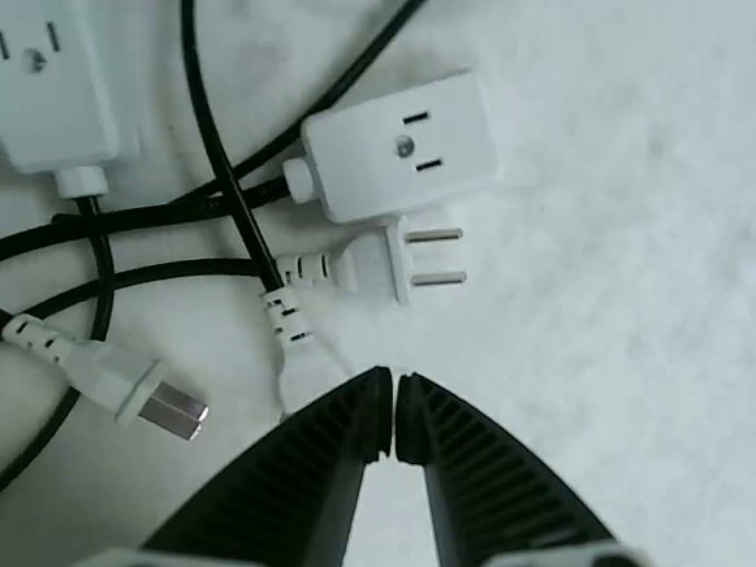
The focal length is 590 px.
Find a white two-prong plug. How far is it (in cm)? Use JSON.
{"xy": [374, 265], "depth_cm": 16.1}
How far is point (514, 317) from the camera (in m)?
0.179
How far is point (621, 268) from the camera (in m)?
0.182
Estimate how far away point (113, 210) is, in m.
0.163
